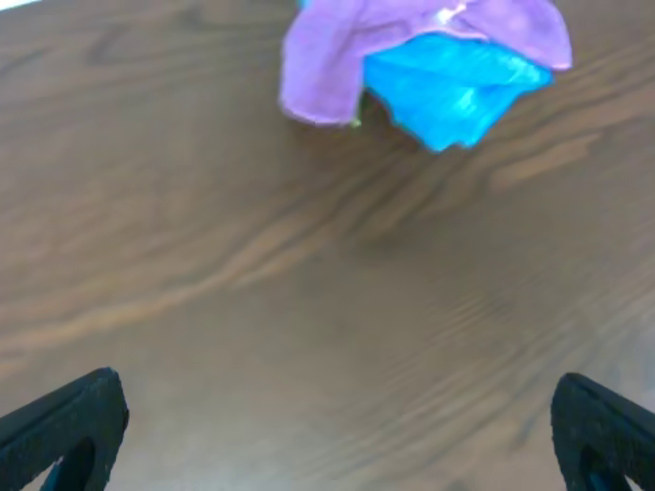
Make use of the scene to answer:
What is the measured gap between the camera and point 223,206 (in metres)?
0.357

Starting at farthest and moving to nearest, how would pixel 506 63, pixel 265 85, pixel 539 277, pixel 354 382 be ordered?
1. pixel 265 85
2. pixel 506 63
3. pixel 539 277
4. pixel 354 382

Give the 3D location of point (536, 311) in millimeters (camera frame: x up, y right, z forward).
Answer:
(-49, 156, 327)

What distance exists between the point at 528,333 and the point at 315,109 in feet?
0.765

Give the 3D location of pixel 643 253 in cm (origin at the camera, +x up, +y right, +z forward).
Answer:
(-0.6, 24.9, 34.2)

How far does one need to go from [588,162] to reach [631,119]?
0.064m

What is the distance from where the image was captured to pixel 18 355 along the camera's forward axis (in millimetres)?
318

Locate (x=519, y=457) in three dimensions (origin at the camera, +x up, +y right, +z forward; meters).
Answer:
(-0.143, 0.129, 0.295)

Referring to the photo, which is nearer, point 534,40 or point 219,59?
point 534,40

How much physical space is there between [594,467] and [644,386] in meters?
0.295

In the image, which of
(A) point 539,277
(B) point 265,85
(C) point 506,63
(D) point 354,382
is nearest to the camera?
(D) point 354,382

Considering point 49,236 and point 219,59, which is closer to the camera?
point 49,236

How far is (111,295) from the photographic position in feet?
1.092

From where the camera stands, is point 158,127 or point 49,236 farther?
point 158,127

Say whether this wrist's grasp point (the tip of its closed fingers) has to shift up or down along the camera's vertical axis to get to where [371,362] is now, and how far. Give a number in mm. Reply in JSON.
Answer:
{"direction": "down", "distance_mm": 49}

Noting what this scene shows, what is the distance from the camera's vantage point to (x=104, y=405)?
0.089 meters

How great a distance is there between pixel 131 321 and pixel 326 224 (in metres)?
0.162

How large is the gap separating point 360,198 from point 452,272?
0.092m

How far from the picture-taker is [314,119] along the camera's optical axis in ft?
1.150

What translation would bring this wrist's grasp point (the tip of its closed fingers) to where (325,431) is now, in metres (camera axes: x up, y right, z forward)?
(-0.092, -0.002, 0.205)

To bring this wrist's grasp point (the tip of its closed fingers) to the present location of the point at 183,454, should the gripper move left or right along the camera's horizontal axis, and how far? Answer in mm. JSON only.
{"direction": "left", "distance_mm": 97}

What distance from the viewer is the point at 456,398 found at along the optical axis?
1.007 feet

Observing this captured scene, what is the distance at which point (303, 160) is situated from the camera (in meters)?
0.371

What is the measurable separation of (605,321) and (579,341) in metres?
0.027

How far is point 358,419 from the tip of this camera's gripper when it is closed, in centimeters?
22.5

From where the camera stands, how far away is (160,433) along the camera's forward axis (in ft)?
0.985

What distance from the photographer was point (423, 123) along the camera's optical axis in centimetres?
35.1
